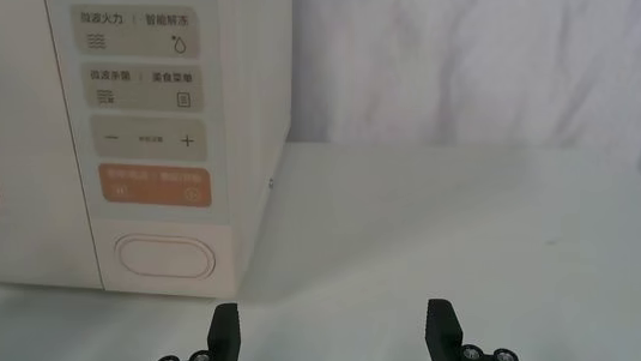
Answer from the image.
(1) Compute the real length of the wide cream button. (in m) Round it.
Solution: 0.06
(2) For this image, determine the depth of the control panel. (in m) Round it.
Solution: 0.22
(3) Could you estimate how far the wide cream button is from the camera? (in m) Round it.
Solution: 0.27
